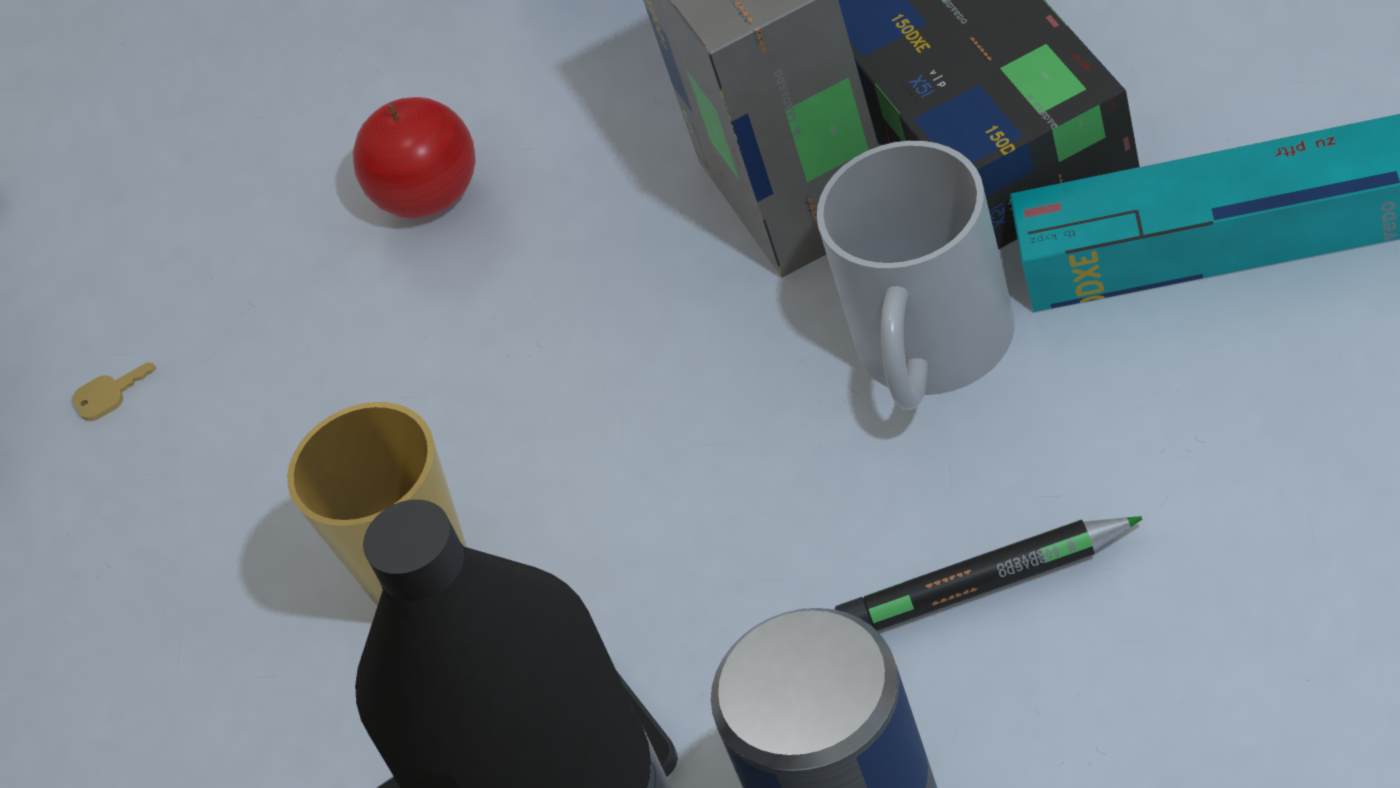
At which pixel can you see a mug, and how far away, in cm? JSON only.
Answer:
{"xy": [928, 298], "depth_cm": 131.8}

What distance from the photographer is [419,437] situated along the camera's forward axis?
1.316 m

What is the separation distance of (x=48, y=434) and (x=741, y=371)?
355 mm

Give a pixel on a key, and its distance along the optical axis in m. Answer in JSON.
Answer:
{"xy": [106, 392], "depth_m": 1.490}

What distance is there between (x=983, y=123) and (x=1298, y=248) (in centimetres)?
15.5

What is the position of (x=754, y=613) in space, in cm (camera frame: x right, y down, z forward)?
(2.4, 9.7, 131.7)

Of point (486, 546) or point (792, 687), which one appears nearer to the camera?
point (792, 687)

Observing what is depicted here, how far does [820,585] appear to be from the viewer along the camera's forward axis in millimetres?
1318

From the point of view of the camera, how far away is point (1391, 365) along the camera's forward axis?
1319 millimetres

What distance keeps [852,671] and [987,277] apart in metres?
0.252

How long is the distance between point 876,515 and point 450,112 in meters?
0.326

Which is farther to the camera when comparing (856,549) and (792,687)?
(856,549)

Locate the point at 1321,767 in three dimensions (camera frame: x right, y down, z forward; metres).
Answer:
(0.251, 0.151, 1.203)

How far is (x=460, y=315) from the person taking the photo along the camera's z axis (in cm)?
147.0

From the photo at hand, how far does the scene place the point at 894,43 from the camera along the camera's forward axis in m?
1.432

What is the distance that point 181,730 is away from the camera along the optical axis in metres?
1.351

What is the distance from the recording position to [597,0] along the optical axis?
62.57 inches

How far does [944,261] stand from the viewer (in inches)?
51.35
